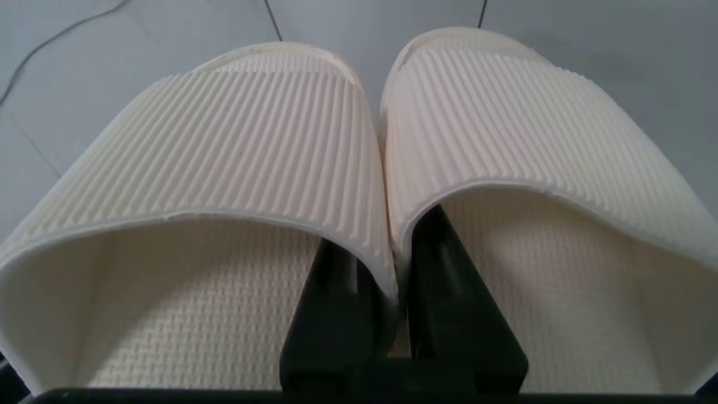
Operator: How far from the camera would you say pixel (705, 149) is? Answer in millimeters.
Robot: 302 millimeters.
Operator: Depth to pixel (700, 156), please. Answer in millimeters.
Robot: 301 millimeters.
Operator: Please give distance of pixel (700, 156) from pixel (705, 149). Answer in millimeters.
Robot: 8 millimeters.
